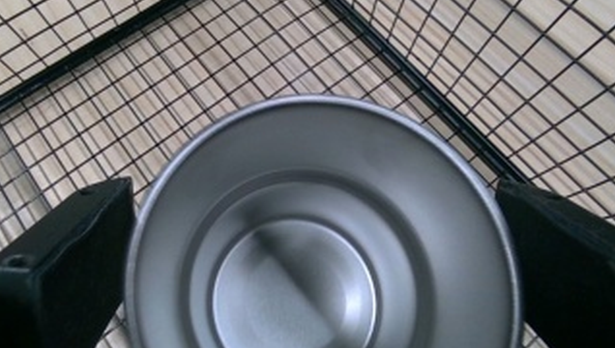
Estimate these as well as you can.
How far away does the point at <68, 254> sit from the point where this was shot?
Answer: about 2.3 in
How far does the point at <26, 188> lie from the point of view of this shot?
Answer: about 6.8 in
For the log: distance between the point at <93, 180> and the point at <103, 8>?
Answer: about 3.7 in
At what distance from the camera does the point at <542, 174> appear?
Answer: about 7.7 in
